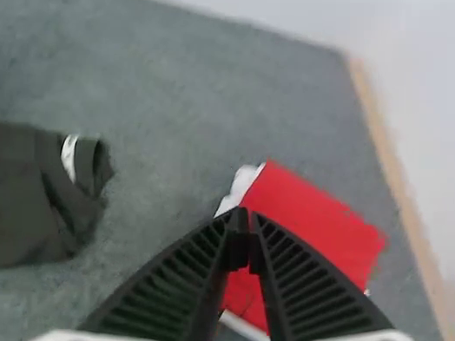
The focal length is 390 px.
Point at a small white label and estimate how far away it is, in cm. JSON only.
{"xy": [69, 147], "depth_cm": 36.9}
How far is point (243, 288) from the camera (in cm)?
33.8
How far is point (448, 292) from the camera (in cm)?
51.8
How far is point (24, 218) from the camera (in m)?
0.33
